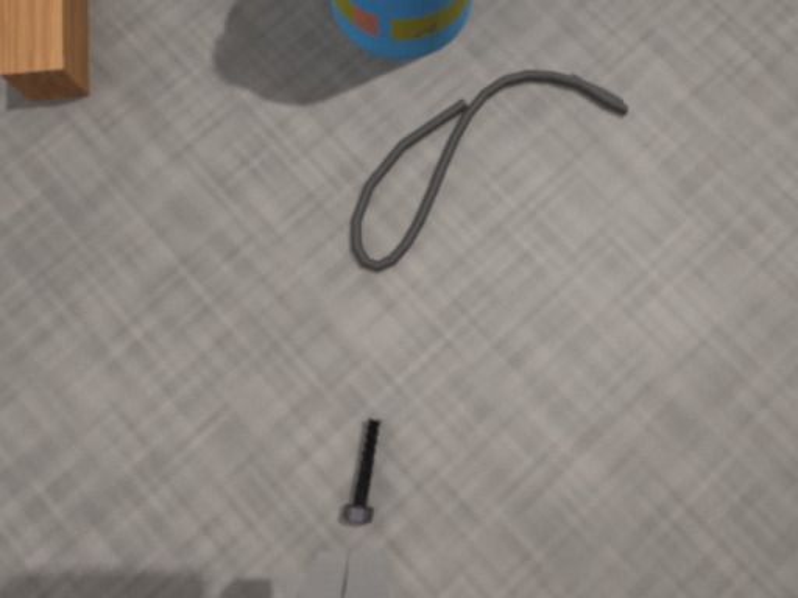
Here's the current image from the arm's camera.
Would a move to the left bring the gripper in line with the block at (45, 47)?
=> yes
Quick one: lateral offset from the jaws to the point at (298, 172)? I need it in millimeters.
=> left: 33 millimeters
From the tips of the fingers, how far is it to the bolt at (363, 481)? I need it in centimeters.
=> 11 centimeters
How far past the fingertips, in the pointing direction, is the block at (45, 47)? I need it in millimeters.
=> 152 millimeters
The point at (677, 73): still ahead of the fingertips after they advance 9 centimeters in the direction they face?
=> yes
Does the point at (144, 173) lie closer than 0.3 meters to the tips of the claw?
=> yes
